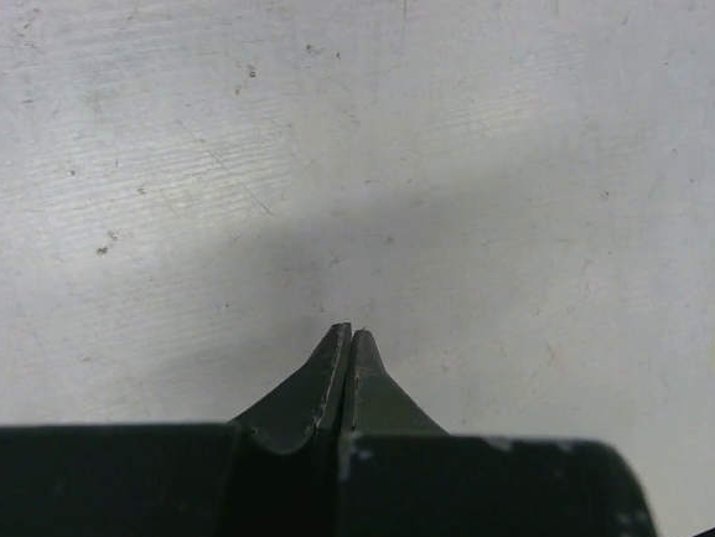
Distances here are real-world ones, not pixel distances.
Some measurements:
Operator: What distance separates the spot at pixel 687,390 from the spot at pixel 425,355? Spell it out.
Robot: Fifteen centimetres.
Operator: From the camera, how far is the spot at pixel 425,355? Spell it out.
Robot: Twenty-one centimetres.
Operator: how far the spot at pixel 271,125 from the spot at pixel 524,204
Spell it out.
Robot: Eleven centimetres.
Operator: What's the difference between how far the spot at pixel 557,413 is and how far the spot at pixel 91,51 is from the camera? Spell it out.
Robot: Six centimetres.
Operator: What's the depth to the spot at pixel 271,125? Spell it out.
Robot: Nineteen centimetres.
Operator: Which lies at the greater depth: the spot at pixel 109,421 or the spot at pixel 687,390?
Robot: The spot at pixel 687,390.
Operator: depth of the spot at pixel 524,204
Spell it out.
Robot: Twenty-one centimetres.
